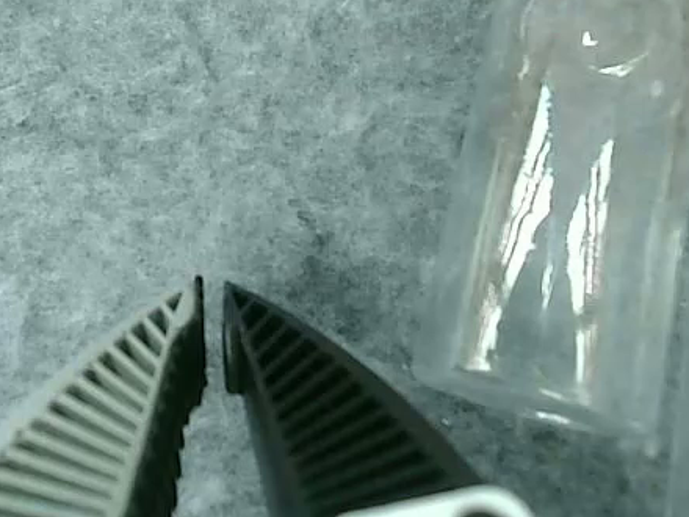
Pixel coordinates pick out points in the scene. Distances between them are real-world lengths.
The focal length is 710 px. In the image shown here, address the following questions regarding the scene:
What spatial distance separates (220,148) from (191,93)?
0.015 metres

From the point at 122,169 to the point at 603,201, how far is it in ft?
0.356

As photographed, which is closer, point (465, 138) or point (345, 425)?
point (345, 425)

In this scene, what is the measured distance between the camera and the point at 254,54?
0.169 meters

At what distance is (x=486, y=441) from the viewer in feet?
0.521

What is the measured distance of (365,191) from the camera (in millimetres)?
165

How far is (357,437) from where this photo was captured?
0.317ft

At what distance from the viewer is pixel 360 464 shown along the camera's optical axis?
9.3 cm

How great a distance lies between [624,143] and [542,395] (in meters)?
0.059

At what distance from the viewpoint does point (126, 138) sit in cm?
16.3

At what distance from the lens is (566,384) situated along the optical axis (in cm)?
15.2

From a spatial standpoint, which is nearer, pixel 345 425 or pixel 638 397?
pixel 345 425

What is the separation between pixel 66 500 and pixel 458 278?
9.8 cm

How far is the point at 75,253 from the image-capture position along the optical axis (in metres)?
0.158

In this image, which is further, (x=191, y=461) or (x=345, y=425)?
(x=191, y=461)

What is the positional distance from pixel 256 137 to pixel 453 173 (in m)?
0.047

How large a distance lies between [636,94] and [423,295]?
66mm

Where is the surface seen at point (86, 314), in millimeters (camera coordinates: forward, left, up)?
(156, 58, -13)

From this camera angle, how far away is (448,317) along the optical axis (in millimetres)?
159

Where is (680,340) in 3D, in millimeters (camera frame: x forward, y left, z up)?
(163, -73, -18)

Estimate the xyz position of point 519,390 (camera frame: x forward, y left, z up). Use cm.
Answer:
(15.2, -3.6, -2.7)
